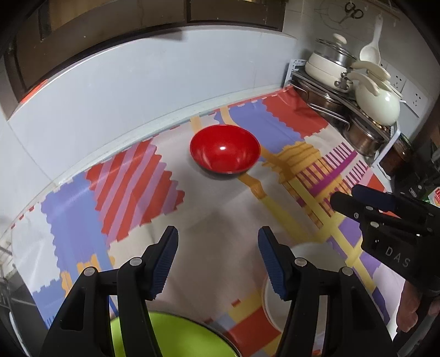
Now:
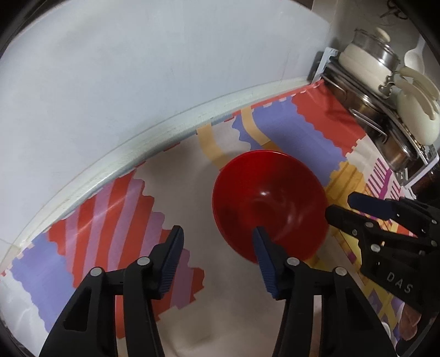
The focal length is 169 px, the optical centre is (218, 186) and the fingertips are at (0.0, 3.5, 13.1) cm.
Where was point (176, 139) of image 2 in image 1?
[177, 123]
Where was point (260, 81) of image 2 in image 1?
[234, 89]
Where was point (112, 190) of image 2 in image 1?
[137, 149]
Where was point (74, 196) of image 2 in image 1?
[112, 149]
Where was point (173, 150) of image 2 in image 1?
[175, 129]
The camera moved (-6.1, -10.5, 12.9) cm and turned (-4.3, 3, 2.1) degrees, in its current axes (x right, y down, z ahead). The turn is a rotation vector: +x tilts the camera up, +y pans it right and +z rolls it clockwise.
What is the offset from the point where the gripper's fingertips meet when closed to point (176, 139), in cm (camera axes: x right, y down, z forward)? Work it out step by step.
In image 1: (177, 123)
Lens distortion: too large to triangulate
Estimated depth ≈ 21.8 cm
Right of the camera ≈ -5.6 cm
Down from the camera ≈ -6.4 cm
From the fingertips = (right, down, depth) - fingertips = (-5.6, -6.4, 21.8) - (0.0, 3.5, 13.1) = (-5.6, -9.9, 8.7) cm
Between the fingers? no
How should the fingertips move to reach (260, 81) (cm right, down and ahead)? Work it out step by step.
In image 1: (234, 89)
Lens distortion: too large to triangulate
Estimated depth ≈ 25.6 cm
Right of the camera ≈ 7.5 cm
Down from the camera ≈ -18.9 cm
From the fingertips = (right, down, depth) - fingertips = (7.5, -18.9, 25.6) - (0.0, 3.5, 13.1) = (7.5, -22.4, 12.5) cm
Between the fingers? no
